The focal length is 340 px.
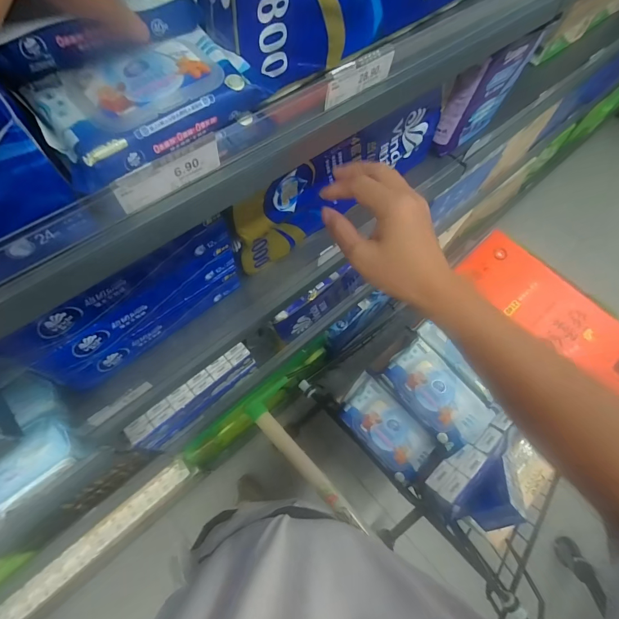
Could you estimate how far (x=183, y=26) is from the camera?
0.307 meters

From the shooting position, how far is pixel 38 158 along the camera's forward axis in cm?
22.4

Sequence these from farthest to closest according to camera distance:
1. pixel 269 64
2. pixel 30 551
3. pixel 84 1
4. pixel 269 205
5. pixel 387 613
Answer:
pixel 30 551 > pixel 269 205 > pixel 269 64 > pixel 387 613 > pixel 84 1

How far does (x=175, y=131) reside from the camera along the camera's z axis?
28.3 cm

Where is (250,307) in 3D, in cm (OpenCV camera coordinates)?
(-12.0, -0.4, 69.9)

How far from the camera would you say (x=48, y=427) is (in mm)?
547

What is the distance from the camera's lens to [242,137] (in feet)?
1.107

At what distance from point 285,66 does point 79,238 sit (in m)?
0.268

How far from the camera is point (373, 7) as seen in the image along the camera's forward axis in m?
0.396

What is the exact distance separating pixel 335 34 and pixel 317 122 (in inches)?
3.80

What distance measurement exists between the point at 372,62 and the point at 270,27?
0.118m

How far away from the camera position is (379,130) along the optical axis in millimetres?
632

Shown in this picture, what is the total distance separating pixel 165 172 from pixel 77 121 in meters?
0.069

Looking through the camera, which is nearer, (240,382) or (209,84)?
(209,84)

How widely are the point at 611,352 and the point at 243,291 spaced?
2.093 ft

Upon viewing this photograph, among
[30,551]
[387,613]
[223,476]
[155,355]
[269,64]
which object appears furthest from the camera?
[223,476]

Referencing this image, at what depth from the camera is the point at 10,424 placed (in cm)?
41.0

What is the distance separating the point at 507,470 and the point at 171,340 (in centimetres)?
63.1

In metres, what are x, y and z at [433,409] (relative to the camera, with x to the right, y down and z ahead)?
(0.200, 0.161, 0.555)

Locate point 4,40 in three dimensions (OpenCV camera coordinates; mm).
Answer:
(-229, -202, 259)

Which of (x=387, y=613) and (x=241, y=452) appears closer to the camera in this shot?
(x=387, y=613)

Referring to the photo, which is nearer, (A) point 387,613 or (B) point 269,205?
(A) point 387,613

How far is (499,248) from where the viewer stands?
2.100 feet
